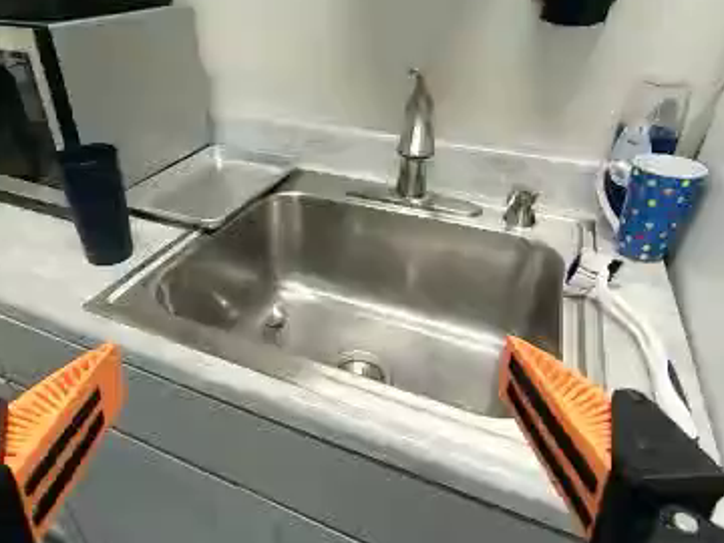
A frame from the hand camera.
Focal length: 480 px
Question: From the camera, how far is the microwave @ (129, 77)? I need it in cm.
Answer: ~77.5 cm

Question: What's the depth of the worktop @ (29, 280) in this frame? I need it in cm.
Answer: ~64.3 cm

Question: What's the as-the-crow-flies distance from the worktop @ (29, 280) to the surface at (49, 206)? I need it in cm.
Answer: ~24.9 cm

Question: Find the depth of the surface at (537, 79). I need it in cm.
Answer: ~81.9 cm

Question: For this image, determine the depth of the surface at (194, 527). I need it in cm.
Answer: ~75.7 cm

